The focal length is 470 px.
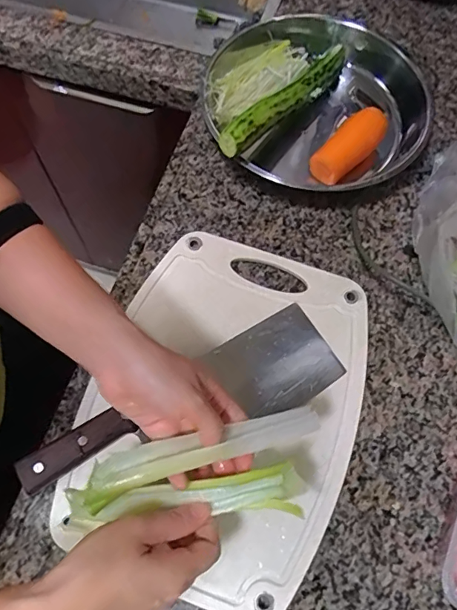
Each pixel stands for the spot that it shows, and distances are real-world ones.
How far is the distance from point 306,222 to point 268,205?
0.161ft

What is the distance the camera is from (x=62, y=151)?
87.2 cm

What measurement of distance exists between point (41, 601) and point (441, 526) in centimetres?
34.5

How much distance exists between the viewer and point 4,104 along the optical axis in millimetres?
841

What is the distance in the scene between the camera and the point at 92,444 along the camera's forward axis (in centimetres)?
42.9

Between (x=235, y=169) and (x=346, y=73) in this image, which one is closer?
(x=235, y=169)

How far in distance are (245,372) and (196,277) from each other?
0.121 metres

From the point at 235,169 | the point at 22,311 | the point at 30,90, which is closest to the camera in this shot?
the point at 22,311

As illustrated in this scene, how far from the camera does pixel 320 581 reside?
417mm

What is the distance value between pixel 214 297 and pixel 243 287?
0.034m

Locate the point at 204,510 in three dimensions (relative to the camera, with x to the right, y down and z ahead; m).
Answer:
(-0.019, 0.158, 0.363)

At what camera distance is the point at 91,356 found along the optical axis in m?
0.353

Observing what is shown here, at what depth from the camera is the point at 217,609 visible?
1.309 ft

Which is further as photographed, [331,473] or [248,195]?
[248,195]

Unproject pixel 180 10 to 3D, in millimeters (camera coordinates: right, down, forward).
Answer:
(-107, -658, 1051)

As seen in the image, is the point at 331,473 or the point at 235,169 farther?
the point at 235,169

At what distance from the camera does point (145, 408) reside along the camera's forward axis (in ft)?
1.188

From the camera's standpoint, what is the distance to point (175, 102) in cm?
66.5

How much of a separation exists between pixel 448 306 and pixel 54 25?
0.664 m

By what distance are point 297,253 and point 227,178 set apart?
133 millimetres

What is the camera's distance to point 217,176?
1.921 ft

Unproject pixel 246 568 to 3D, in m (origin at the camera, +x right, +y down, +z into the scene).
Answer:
(0.016, 0.231, 0.412)

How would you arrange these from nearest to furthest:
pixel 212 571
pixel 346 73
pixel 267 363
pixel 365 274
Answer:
1. pixel 212 571
2. pixel 267 363
3. pixel 365 274
4. pixel 346 73
